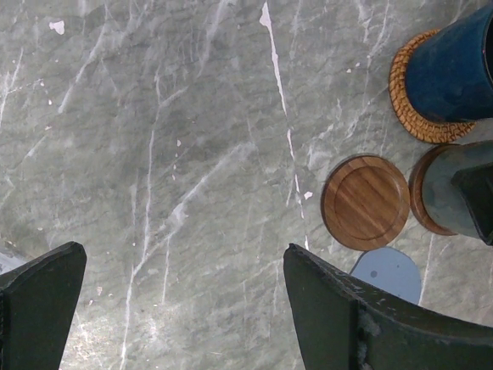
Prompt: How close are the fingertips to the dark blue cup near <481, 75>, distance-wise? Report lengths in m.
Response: The gap between the jaw tips and the dark blue cup near <481, 75> is about 0.264 metres.

